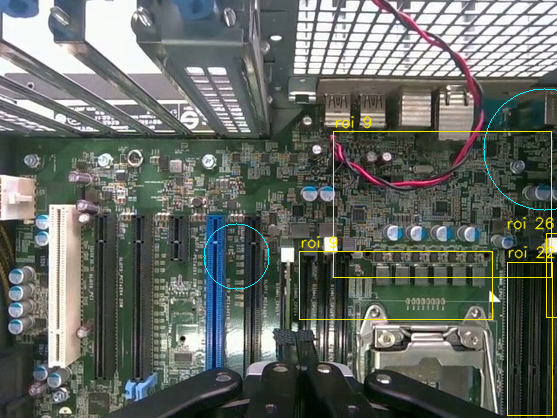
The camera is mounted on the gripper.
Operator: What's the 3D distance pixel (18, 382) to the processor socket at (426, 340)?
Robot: 8.7 in.
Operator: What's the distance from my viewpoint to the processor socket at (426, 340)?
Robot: 7.3 in.
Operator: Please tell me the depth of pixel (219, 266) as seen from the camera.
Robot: 7.3 in.
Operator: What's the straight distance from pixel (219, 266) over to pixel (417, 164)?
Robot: 4.9 in.
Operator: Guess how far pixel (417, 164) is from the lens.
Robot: 7.6 in.
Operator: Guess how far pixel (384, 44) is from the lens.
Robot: 4.9 in.
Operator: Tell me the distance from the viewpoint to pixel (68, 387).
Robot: 7.7 in.
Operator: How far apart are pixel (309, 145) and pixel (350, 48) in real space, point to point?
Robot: 2.7 in.
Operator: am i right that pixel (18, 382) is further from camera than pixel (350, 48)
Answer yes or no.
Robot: Yes.
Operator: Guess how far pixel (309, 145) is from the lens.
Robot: 7.6 in.
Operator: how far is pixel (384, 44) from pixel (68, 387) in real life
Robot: 9.3 in.
